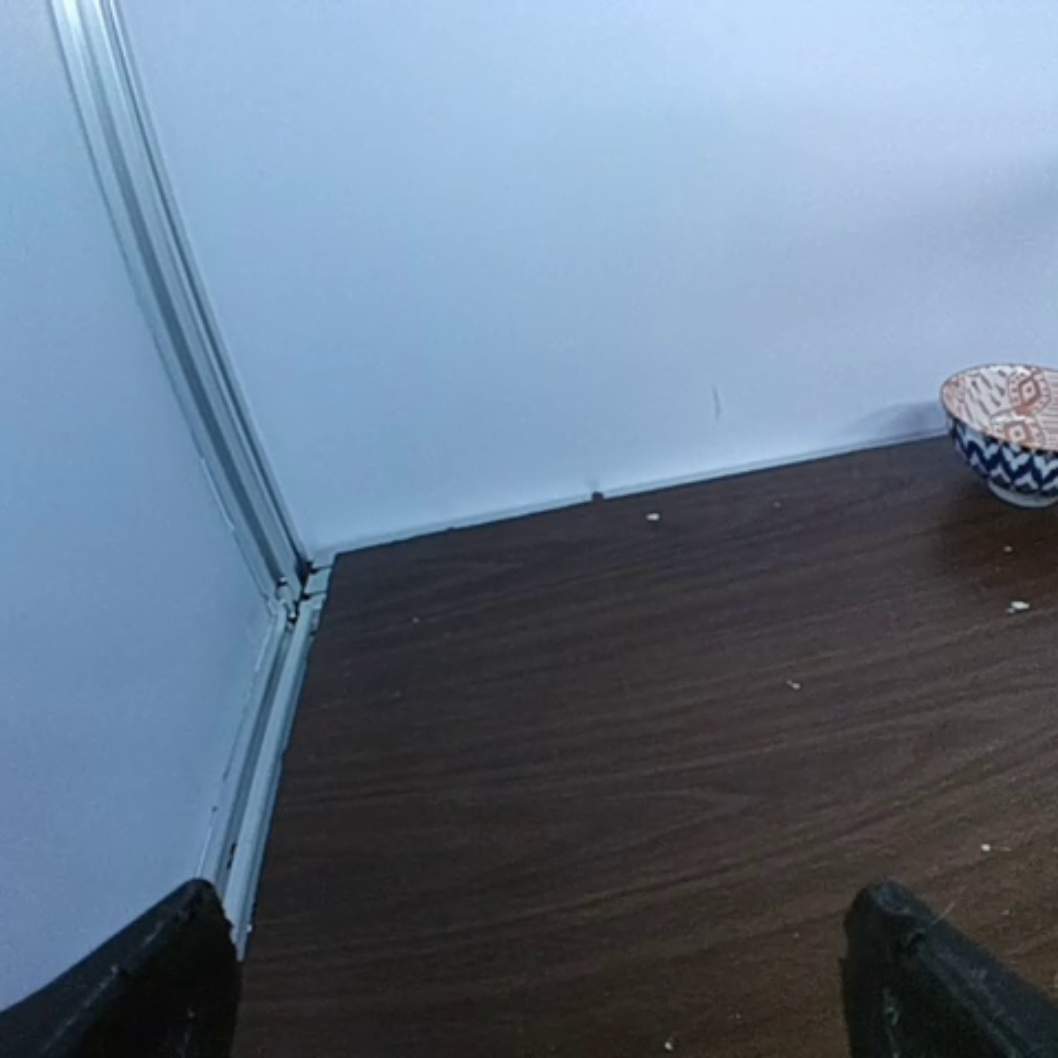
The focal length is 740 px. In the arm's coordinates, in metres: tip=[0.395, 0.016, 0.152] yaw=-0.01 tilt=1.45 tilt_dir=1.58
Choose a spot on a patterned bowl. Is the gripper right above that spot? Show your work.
Patterned bowl: pixel (1021, 450)
Where the gripper would land: below the picture
Gap right in the picture: about 0.238 m
Gap up in the picture: about 0.253 m
Picture right, in the arm's axes = (cos(yaw), sin(yaw)) = (cos(-0.01), sin(-0.01)) = (1.000, -0.010)
Picture up, in the arm's axes = (-sin(yaw), cos(yaw)) = (0.010, 1.000)
Move = gap right * picture right + gap up * picture up = 0.238 * (1.000, -0.010) + 0.253 * (0.010, 1.000) = (0.241, 0.251) m
New position = tip + move = (0.395, 0.016) + (0.241, 0.251) = (0.636, 0.267) m
Length of the move = sqrt(0.241^2 + 0.251^2) = 0.348 m
Lined up (within 0.02 m)? 0.348 >= 0.02, so no
